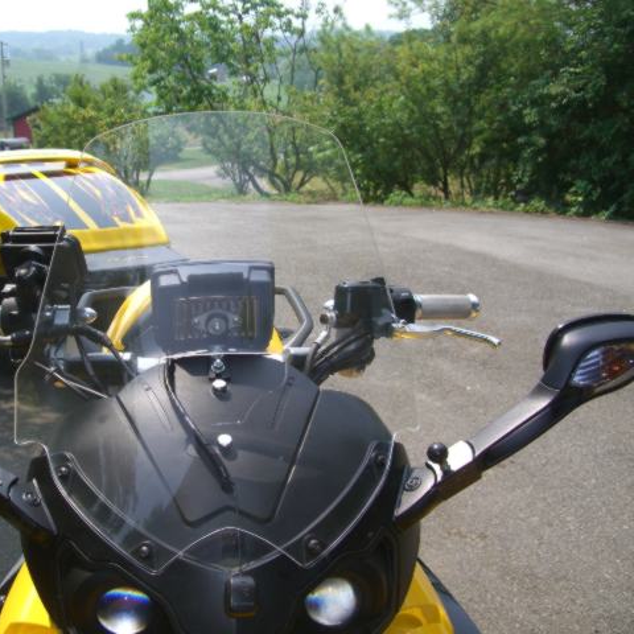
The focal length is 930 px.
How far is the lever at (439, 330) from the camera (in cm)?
136.4
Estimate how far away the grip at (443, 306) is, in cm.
141.5
